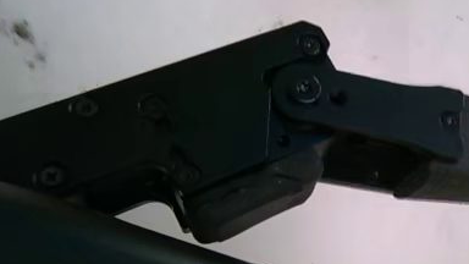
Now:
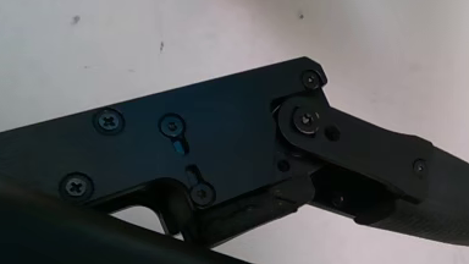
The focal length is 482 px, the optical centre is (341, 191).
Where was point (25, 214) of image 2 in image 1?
on the gripper
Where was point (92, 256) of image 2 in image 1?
on the gripper
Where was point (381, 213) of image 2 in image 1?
on the gripper
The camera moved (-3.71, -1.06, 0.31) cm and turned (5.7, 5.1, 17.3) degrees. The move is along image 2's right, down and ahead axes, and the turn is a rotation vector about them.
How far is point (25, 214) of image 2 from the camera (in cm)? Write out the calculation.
Same point in image 1: it moves with the camera, so can't triangulate
Estimated depth ≈ 5.3 cm
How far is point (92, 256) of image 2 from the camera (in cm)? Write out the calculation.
Same point in image 1: it moves with the camera, so can't triangulate
Estimated depth ≈ 5.7 cm
